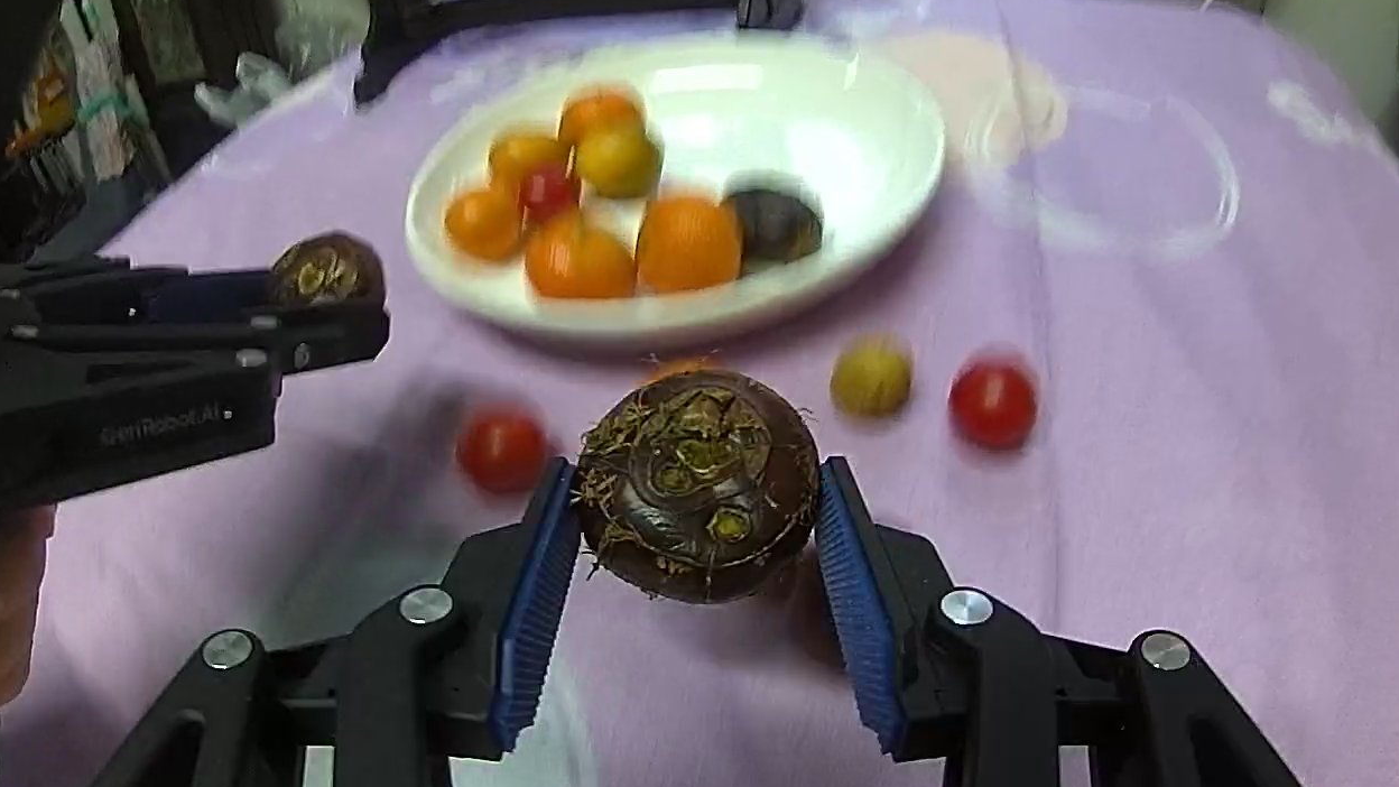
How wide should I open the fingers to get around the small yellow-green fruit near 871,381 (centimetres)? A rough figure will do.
approximately 3 cm
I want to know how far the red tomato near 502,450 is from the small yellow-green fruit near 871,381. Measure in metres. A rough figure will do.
approximately 0.12 m
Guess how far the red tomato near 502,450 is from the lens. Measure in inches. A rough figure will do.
approximately 8 in
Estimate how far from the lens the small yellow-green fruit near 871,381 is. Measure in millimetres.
approximately 215 mm
